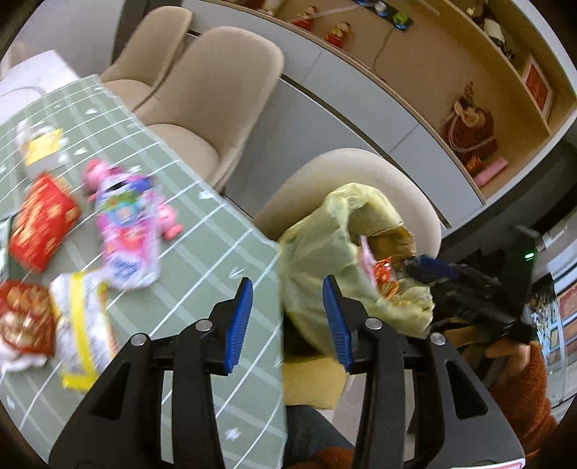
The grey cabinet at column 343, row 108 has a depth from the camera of 695 mm.
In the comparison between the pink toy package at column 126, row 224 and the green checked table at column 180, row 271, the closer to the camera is the pink toy package.
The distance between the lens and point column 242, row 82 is 605 mm.
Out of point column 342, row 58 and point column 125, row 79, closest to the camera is point column 342, row 58.
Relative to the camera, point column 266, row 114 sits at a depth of 840 mm.
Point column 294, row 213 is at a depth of 327 mm.
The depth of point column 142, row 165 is 241 mm.
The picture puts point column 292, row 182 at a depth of 318 mm.
